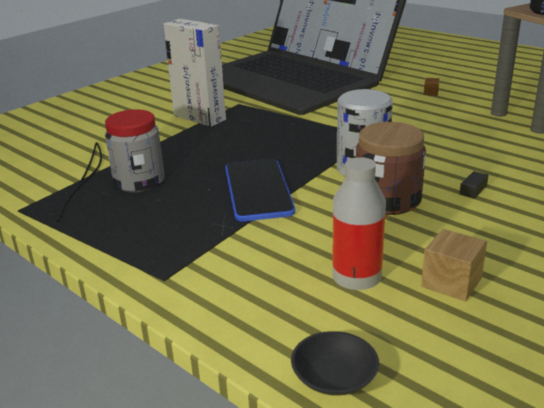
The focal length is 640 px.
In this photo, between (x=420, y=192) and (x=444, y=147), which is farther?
(x=444, y=147)

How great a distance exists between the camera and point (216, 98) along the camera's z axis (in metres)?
1.08

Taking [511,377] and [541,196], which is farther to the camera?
[541,196]

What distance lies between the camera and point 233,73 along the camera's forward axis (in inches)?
51.47

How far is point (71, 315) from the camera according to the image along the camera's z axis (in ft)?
6.70

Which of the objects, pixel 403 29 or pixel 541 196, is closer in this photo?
pixel 541 196

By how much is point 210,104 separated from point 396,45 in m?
0.59

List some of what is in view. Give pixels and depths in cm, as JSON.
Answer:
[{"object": "block", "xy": [473, 184], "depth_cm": 84.0}, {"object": "phone", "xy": [258, 190], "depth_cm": 86.5}, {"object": "bottle", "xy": [358, 227], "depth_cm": 64.6}]

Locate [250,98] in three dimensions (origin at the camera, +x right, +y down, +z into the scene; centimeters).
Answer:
(-4.1, -19.9, 121.0)

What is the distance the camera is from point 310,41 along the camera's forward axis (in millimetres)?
1356

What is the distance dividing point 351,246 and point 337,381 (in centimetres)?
14.8

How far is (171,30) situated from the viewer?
1053mm

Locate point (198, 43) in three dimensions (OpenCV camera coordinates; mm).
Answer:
(-118, -256, 1027)

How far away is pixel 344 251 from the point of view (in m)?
0.67

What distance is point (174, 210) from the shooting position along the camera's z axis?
0.84 meters

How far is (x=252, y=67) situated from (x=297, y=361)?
873mm

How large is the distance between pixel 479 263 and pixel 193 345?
303 millimetres

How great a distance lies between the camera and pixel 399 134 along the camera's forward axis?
79.7 cm
